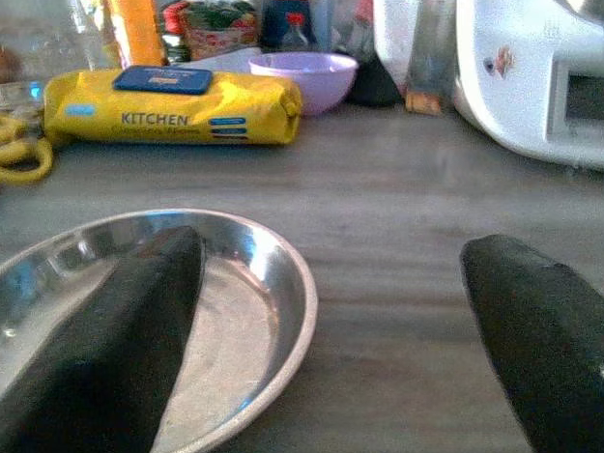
| camera depth of the plate @ <232, 313> (centimeters) | 21.0 |
| the point at <489, 70> camera range (centimeters) | 39.5 |
| the plate @ <232, 313> ↔ the point at <458, 419> distance (centimeters) | 11.8 |
| 3D dist the point at <215, 296> to the point at <537, 322> (centimeters) | 17.7 |
